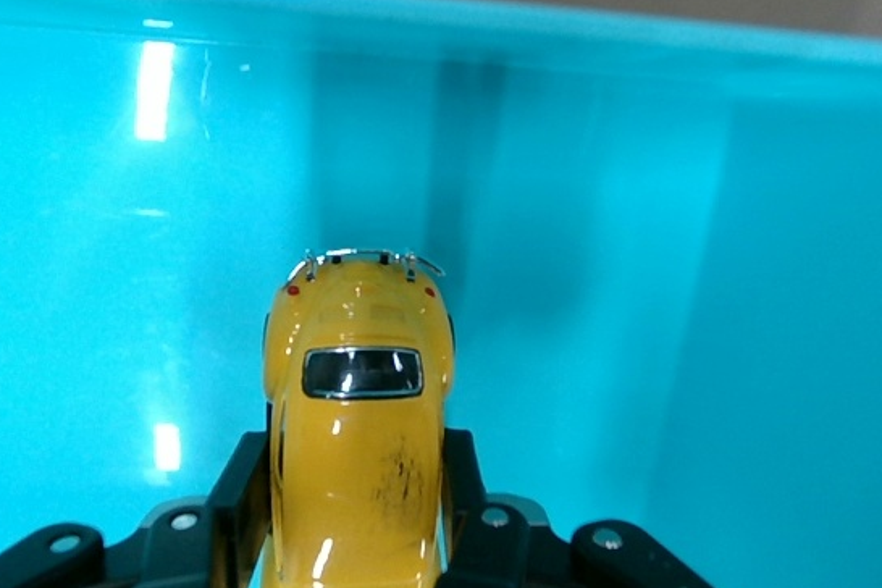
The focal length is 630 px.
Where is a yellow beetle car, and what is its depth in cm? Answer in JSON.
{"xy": [359, 338], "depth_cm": 14.3}
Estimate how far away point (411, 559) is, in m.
0.138
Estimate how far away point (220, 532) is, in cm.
11.9
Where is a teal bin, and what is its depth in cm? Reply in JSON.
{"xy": [656, 205], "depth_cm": 22.1}
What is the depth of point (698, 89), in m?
0.210
